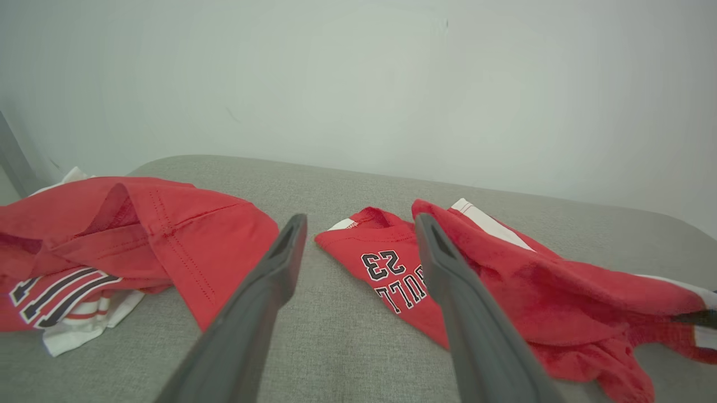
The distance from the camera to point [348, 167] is 613 mm.
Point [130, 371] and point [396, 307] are 183 mm apart.
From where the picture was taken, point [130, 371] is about 167 mm away.
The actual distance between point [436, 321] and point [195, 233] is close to 192 mm.
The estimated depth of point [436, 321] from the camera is 203 mm.
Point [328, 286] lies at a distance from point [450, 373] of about 111 mm.
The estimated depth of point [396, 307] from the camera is 213 mm.
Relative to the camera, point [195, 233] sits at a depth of 205 mm.
